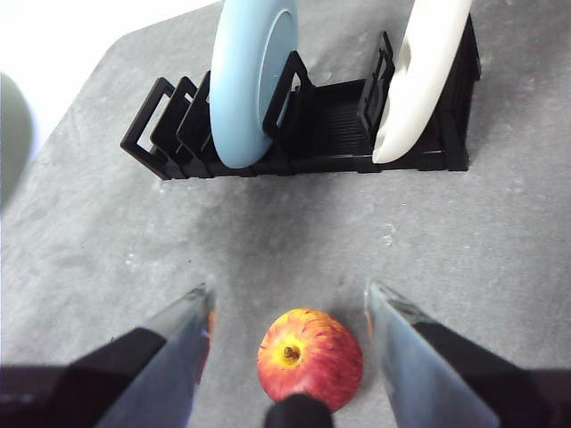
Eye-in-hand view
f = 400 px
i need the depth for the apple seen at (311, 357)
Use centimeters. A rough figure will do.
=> Depth: 26 centimeters.
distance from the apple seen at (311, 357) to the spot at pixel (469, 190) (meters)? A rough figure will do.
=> Approximately 0.19 meters.
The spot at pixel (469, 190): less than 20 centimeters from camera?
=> no
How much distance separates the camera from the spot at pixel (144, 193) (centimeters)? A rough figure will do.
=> 57 centimeters or so.
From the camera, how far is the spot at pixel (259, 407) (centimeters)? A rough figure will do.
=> 33 centimeters or so.
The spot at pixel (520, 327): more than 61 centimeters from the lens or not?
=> no
